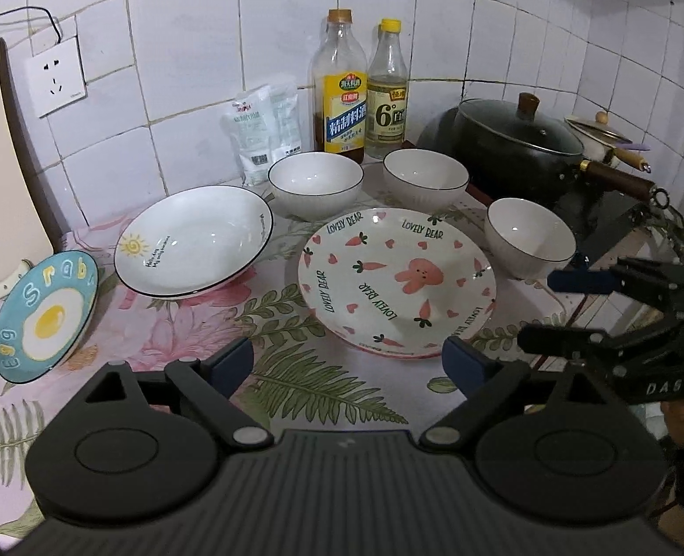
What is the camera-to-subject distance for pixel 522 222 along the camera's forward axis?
378 mm

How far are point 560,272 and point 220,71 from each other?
479 mm

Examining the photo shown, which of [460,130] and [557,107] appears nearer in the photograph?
[460,130]

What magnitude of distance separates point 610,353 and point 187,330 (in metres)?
0.34

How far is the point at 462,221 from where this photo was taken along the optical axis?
1.428 feet

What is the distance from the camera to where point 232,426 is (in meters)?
0.07

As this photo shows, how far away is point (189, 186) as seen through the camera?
476 mm

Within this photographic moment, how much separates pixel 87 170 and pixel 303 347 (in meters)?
0.42

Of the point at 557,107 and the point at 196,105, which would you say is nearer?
the point at 196,105

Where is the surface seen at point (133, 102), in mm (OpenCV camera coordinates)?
(-293, -242, 341)

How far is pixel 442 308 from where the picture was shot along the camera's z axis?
12.60 inches

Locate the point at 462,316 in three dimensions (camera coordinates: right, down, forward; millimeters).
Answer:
(119, 38, 307)

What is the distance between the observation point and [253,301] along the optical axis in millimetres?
330

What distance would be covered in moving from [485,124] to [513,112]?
9.6cm

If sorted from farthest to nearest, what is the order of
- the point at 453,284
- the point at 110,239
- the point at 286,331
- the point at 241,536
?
the point at 110,239, the point at 453,284, the point at 286,331, the point at 241,536

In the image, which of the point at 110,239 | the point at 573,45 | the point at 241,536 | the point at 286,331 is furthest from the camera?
the point at 573,45

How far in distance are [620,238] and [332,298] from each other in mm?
757

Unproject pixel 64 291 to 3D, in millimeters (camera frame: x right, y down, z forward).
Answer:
(-365, 23, 317)

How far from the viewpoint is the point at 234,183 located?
496mm

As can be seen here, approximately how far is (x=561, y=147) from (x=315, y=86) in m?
0.41

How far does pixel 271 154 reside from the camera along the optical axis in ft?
1.50

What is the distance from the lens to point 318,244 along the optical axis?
351mm

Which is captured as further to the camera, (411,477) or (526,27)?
(526,27)
